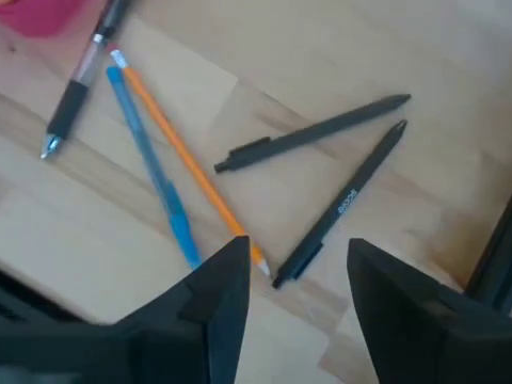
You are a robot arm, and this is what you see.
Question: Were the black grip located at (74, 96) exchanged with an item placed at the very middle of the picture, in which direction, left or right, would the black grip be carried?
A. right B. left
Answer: A.

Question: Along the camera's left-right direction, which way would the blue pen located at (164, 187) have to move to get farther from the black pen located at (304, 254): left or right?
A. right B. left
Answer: B.

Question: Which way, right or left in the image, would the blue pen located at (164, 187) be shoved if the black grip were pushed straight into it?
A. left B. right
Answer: B.

